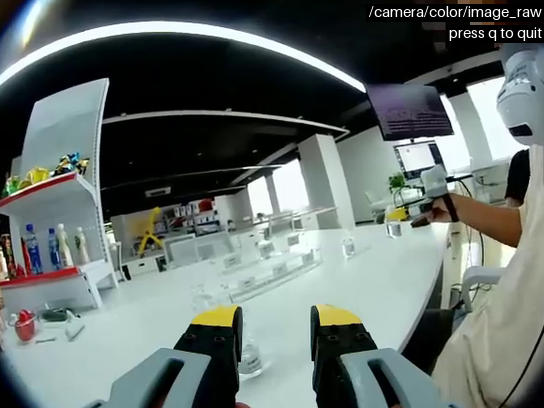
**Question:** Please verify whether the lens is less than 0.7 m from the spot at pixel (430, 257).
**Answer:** yes

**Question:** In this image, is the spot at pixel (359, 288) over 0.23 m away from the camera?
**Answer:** yes

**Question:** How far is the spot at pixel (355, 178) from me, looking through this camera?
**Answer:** 5.35 m

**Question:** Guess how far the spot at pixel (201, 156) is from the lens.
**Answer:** 4.54 m

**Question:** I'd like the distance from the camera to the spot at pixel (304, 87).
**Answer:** 3.05 m

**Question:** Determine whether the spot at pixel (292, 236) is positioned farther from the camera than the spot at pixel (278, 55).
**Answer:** no

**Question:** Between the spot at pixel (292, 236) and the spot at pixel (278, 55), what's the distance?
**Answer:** 2.65 m

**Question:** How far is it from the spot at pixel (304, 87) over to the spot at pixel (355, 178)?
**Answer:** 3.22 m

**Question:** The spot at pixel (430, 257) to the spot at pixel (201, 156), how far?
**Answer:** 4.85 m

